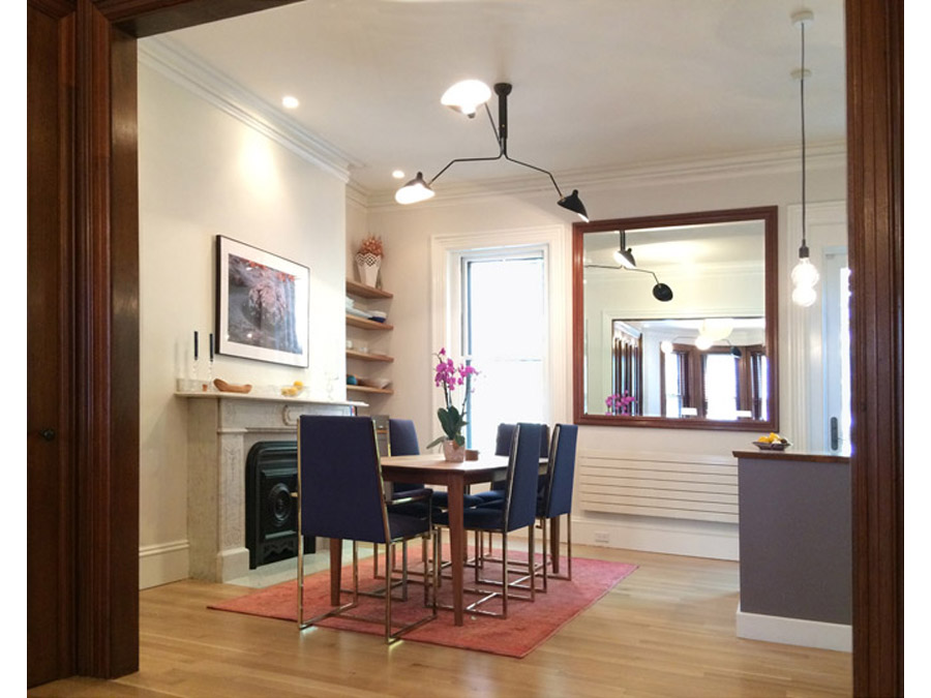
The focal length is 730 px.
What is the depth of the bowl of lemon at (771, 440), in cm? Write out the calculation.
Endpoints: (753, 442), (790, 444)
Physical size: about 18.3 cm
Size in the image = sqrt((790 - 753)^2 + (444 - 442)^2) = 37 px
Distance from the camera = focal length * physical size / size in the image = 730 * 18.3 / 37 = 361.1 cm
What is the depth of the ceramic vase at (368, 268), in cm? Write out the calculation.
Endpoints: (368, 253), (368, 286)
Physical size: about 30.1 cm
Size in the image = 286 - 253 = 33 px
Distance from the camera = focal length * physical size / size in the image = 730 * 30.1 / 33 = 665.8 cm
